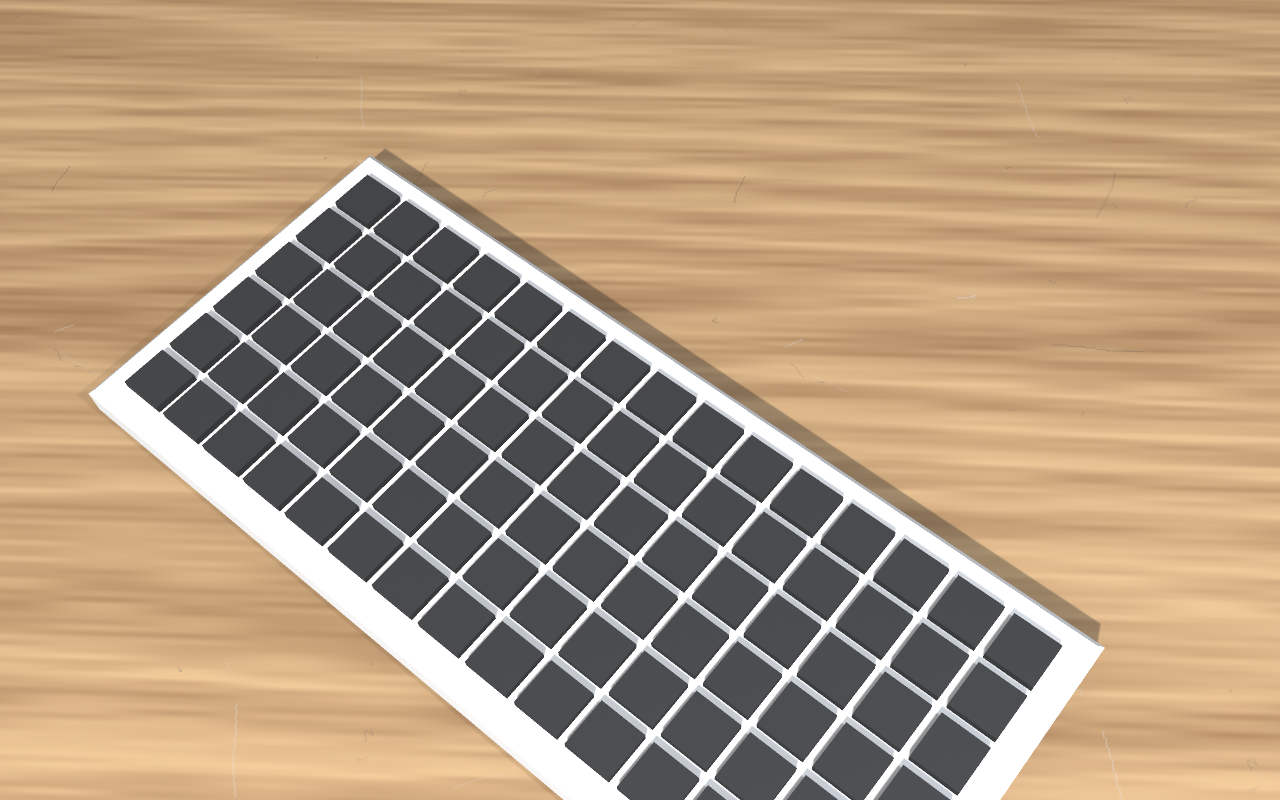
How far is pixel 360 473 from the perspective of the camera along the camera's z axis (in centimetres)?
43.2

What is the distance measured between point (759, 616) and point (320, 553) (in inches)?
5.26

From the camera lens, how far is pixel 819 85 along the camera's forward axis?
1.750 ft

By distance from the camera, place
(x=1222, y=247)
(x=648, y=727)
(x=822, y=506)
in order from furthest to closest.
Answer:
(x=1222, y=247), (x=822, y=506), (x=648, y=727)

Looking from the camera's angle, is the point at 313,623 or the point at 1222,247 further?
the point at 1222,247

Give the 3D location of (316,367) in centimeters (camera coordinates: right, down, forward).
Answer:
(-10.5, -1.1, 45.2)

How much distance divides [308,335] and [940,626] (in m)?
0.22

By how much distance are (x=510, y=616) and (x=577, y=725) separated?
3.9 centimetres

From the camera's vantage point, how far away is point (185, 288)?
0.49 meters

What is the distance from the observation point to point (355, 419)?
1.461ft

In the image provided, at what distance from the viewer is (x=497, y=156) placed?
20.45 inches

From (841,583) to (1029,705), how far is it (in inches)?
2.45

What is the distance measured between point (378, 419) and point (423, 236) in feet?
0.24

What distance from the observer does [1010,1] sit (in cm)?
55.4

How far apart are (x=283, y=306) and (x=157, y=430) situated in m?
0.06

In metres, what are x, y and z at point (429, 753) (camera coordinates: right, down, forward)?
(-0.061, 0.102, 0.402)

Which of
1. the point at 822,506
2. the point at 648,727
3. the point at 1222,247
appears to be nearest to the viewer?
the point at 648,727

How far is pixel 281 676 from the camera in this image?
0.42 meters

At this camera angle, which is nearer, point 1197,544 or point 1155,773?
point 1155,773

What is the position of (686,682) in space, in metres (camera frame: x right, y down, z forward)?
(0.013, 0.081, 0.397)

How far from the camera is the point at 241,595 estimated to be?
43.0 centimetres

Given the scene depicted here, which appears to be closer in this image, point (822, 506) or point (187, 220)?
point (822, 506)

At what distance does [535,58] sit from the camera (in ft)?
1.79
